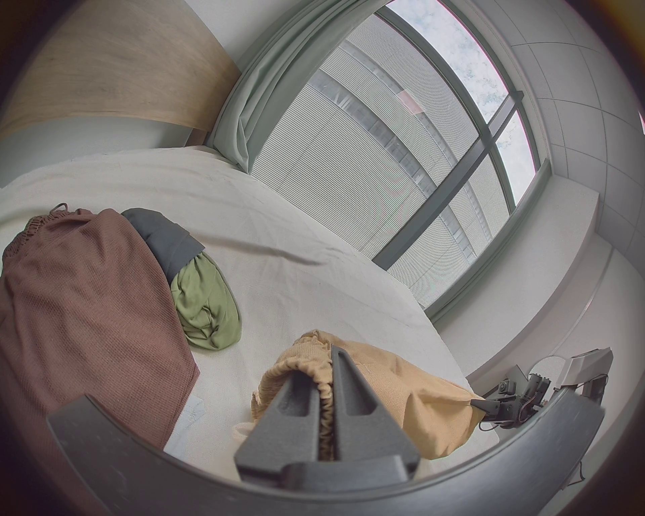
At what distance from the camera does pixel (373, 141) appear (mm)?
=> 1038
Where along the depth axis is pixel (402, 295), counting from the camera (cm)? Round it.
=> 117
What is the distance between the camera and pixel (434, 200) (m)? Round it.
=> 1.28
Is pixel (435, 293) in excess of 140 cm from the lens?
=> yes
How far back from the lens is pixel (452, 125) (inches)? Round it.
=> 40
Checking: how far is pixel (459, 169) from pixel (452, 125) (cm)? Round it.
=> 39
